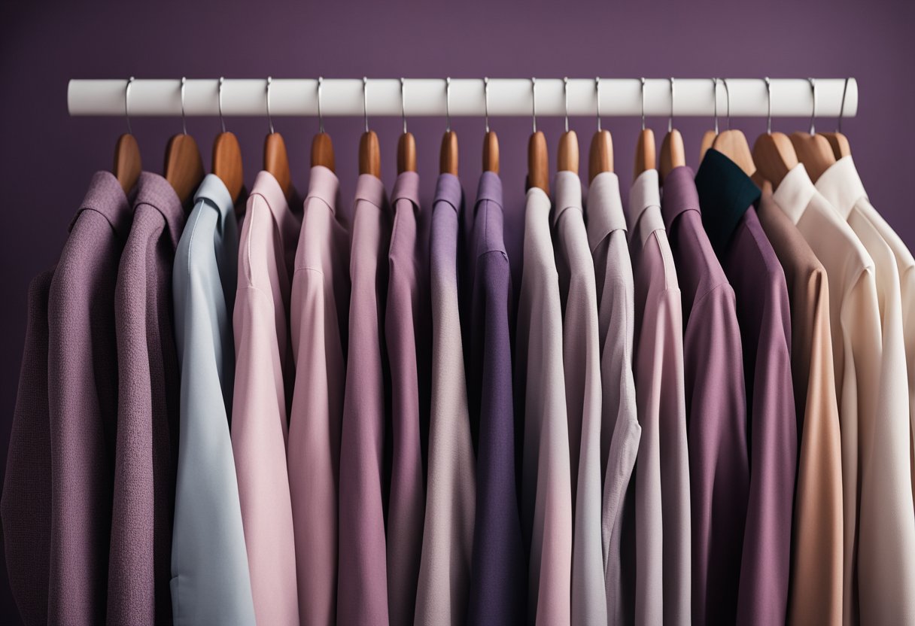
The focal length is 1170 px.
From the viewpoint of this photo, the light wood hanger @ (183,160) is 1.49 m away.
From the viewpoint of this photo, the garment collar @ (723,196) is 1.43 m away.
From the viewpoint of this photo, the white metal rod is 1.51 m away.
From the viewpoint of this photo, the metal hanger hook @ (127,104) is 1.50 m away.
From the viewpoint of this photo, the surface at (445,445) is 1.30 m away.
From the viewpoint of this photo, the surface at (826,490) is 1.29 m away.
